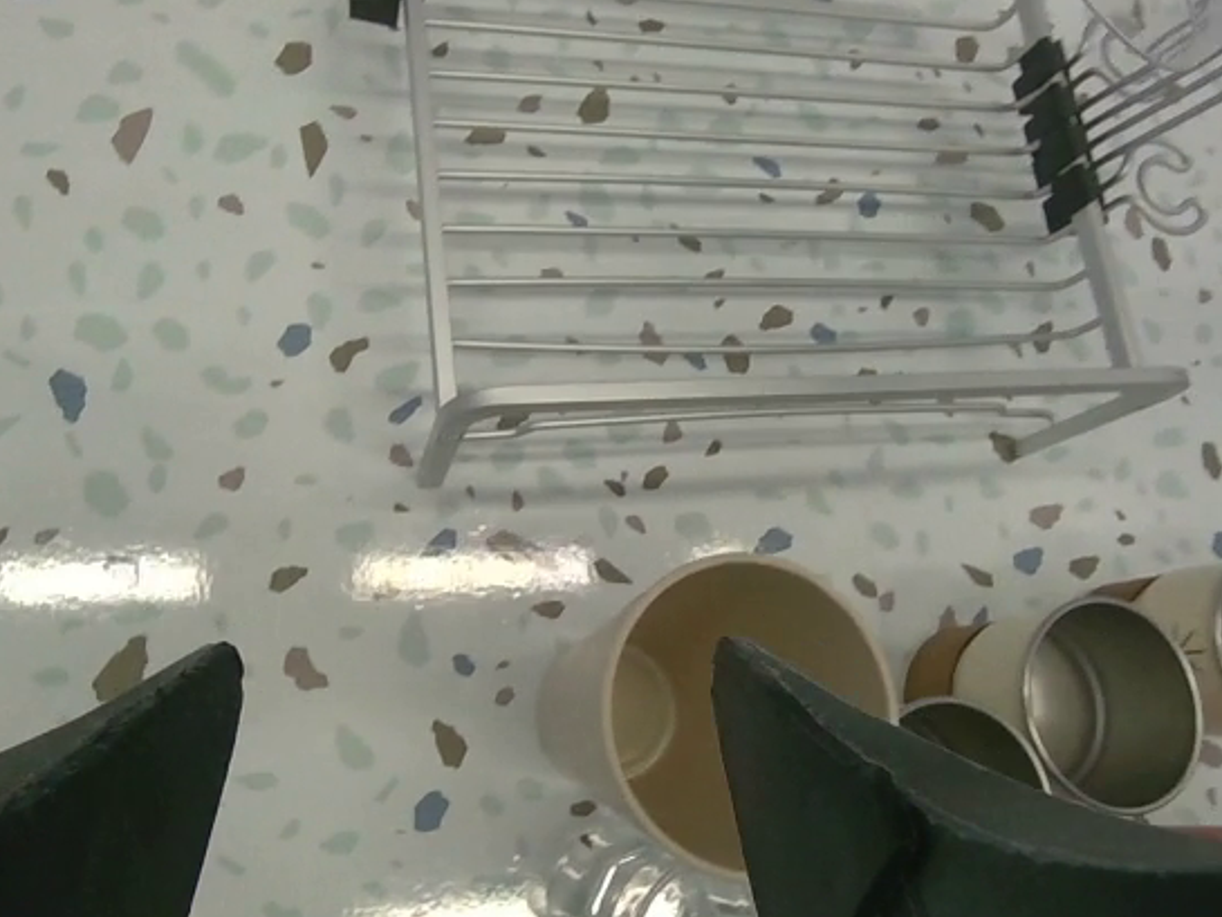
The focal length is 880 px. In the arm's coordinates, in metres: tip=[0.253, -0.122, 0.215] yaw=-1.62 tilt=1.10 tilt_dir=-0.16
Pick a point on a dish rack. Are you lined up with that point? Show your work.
Dish rack: at (779, 189)
Where the gripper would land if it went straight down: (389, 698)
Offset right in the picture: about 0.182 m
Offset up in the picture: about 0.248 m
Picture right, in the arm's axes = (cos(yaw), sin(yaw)) = (cos(-1.62), sin(-1.62)) = (-0.049, -0.999)
Picture up, in the arm's axes = (-sin(yaw), cos(yaw)) = (0.999, -0.049)
Move = offset right * picture right + offset up * picture up = 0.182 * (-0.049, -0.999) + 0.248 * (0.999, -0.049) = (0.239, -0.194) m
Goal = tip + move = (0.253, -0.122) + (0.239, -0.194) = (0.492, -0.316) m
Length of the move = sqrt(0.239^2 + (-0.194)^2) = 0.308 m
Lined up (within 0.02 m)? 0.308 >= 0.02, so no
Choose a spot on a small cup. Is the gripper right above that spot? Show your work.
Small cup: at (954, 725)
Where the gripper would land if it went straight down: (389, 698)
Offset right in the picture: about 0.198 m
Offset up in the picture: about -0.010 m
Picture right, in the arm's axes = (cos(yaw), sin(yaw)) = (cos(-1.62), sin(-1.62)) = (-0.049, -0.999)
Picture up, in the arm's axes = (-sin(yaw), cos(yaw)) = (0.999, -0.049)
Move = offset right * picture right + offset up * picture up = 0.198 * (-0.049, -0.999) + (-0.010) * (0.999, -0.049) = (-0.020, -0.197) m
Goal = tip + move = (0.253, -0.122) + (-0.020, -0.197) = (0.233, -0.319) m
Length of the move = sqrt((-0.020)^2 + (-0.197)^2) = 0.198 m
Lined up (within 0.02 m)? 0.198 >= 0.02, so no
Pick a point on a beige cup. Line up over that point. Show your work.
Beige cup: at (664, 758)
Where the gripper would land if it went straight down: (389, 698)
Offset right in the picture: about 0.110 m
Offset up in the picture: about -0.023 m
Picture right, in the arm's axes = (cos(yaw), sin(yaw)) = (cos(-1.62), sin(-1.62)) = (-0.049, -0.999)
Picture up, in the arm's axes = (-sin(yaw), cos(yaw)) = (0.999, -0.049)
Move = offset right * picture right + offset up * picture up = 0.110 * (-0.049, -0.999) + (-0.023) * (0.999, -0.049) = (-0.028, -0.109) m
Goal = tip + move = (0.253, -0.122) + (-0.028, -0.109) = (0.225, -0.231) m
Length of the move = sqrt((-0.028)^2 + (-0.109)^2) = 0.113 m
Already lined up (within 0.02 m)? 0.113 >= 0.02, so no
